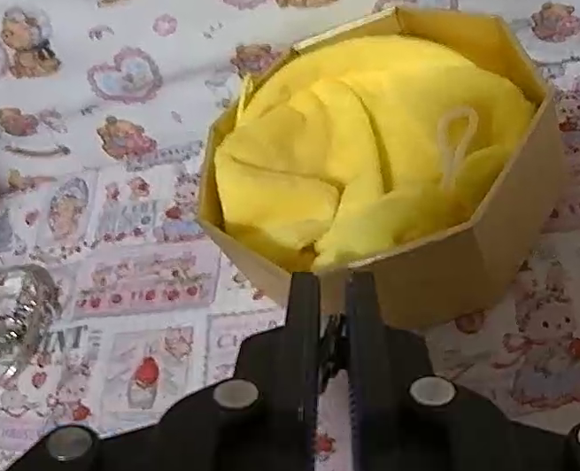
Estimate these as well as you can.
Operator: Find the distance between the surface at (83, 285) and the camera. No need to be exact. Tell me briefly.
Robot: Roughly 23 cm from the viewpoint.
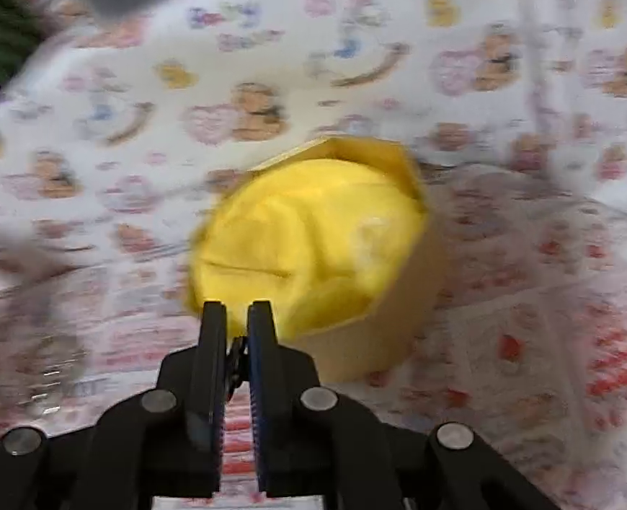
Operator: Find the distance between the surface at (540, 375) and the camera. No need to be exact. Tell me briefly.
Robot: Roughly 16 cm from the viewpoint.
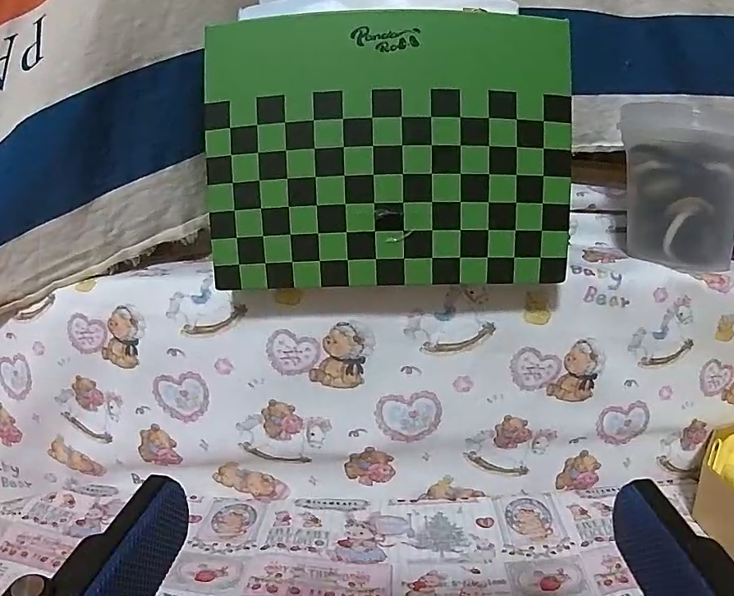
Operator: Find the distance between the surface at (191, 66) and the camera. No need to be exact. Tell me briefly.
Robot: Roughly 27 cm from the viewpoint.
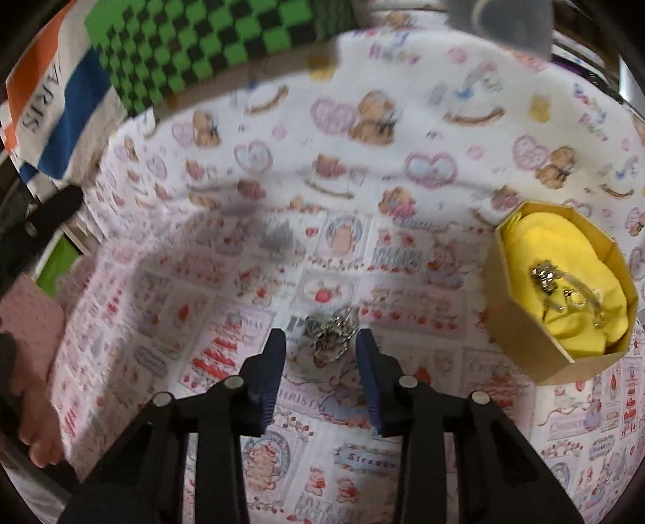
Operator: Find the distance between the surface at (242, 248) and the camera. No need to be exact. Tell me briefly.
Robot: Roughly 20 cm from the viewpoint.
